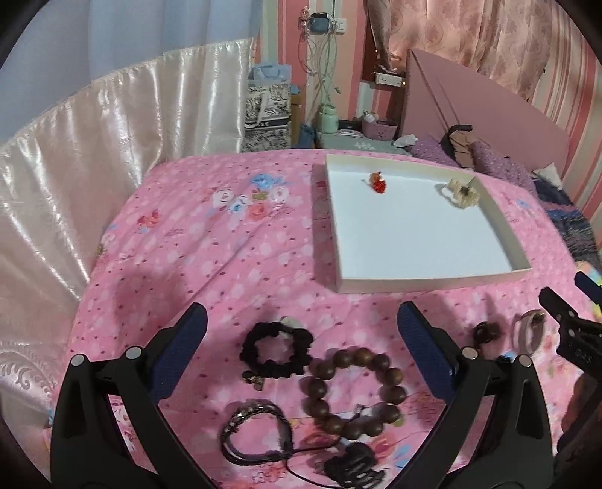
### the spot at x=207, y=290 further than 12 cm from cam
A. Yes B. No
A

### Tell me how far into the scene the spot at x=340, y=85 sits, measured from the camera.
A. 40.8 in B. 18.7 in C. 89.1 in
A

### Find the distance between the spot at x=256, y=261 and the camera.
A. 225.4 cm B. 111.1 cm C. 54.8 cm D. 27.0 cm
D

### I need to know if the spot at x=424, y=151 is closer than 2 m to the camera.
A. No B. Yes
B

